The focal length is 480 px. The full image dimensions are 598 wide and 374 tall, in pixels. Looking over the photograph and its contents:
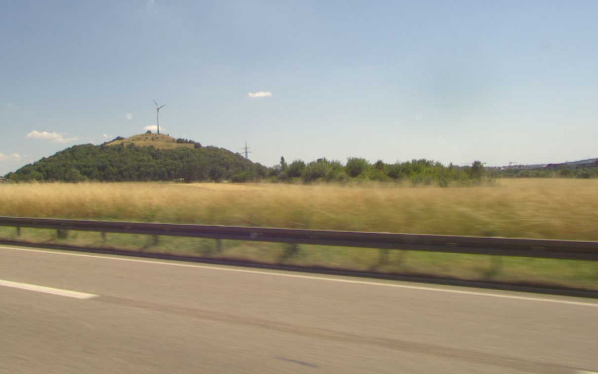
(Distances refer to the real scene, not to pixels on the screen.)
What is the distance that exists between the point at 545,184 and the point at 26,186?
72.2 ft

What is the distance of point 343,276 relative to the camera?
9482mm

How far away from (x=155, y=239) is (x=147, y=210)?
177 inches

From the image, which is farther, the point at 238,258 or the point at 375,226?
the point at 375,226

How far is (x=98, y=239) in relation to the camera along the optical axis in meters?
13.5

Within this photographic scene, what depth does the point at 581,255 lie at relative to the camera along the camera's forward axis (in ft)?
27.2

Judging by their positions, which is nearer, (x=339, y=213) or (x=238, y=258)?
(x=238, y=258)

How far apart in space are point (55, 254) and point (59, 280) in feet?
13.8

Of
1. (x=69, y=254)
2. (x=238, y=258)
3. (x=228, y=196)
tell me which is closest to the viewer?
(x=238, y=258)

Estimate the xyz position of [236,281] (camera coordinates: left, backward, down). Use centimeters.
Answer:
(115, -864, 164)

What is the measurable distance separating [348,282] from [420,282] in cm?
128

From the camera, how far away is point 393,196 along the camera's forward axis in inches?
642

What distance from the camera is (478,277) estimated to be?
8.91 m

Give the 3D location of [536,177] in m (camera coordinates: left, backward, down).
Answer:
(-6.93, -15.34, -0.26)

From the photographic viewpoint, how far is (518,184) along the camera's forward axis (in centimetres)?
1402

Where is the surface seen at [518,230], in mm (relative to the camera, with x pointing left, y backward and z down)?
(-4947, -11752, 964)

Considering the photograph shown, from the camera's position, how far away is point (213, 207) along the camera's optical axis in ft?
50.7

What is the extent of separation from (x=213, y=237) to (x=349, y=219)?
4064mm

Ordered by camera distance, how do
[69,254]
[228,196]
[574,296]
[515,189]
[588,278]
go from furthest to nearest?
[228,196] → [515,189] → [69,254] → [588,278] → [574,296]

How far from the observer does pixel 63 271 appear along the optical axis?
926cm

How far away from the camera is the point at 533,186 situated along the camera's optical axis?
46.8 ft

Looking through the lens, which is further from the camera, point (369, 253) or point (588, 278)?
point (369, 253)

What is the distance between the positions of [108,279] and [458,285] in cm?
626
